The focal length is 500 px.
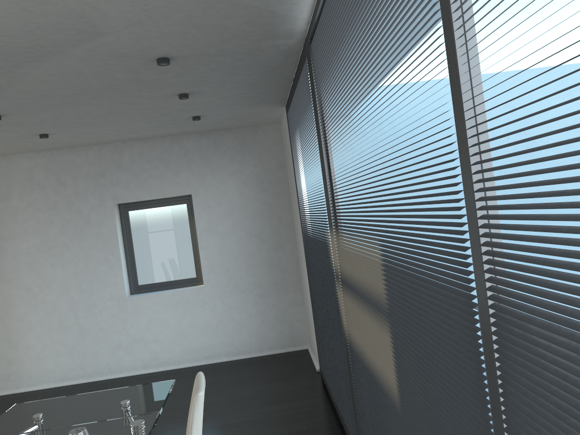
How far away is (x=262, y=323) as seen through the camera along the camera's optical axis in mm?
5947

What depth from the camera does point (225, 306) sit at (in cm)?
591

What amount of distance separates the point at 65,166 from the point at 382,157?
491cm

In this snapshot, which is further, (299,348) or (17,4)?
(299,348)

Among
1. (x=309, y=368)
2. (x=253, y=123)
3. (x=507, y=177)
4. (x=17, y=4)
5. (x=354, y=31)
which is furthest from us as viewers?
(x=253, y=123)

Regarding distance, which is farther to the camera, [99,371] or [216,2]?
[99,371]

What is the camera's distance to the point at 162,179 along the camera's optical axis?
19.2 feet

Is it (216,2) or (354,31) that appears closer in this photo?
(354,31)

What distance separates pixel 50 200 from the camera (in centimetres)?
576

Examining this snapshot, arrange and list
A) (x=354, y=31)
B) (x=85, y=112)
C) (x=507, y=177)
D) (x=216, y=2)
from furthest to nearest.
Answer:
1. (x=85, y=112)
2. (x=216, y=2)
3. (x=354, y=31)
4. (x=507, y=177)

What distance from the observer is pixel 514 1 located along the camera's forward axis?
0.82 m

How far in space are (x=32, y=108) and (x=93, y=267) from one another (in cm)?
240

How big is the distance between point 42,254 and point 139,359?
1638mm

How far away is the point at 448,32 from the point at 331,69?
1443mm

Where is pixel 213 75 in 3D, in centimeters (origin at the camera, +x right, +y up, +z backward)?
(-55, 103, -364)

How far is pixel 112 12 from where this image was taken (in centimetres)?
240

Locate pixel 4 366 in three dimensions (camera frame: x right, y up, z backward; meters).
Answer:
(-3.25, -1.70, -5.73)

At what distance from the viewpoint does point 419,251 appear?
1541 mm

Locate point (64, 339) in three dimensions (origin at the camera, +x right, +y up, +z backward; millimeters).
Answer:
(-2596, -1404, -5778)

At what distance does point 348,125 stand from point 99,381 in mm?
4792

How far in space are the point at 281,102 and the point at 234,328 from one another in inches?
107

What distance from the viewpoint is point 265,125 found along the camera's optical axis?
19.5 feet

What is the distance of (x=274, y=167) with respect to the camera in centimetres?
595
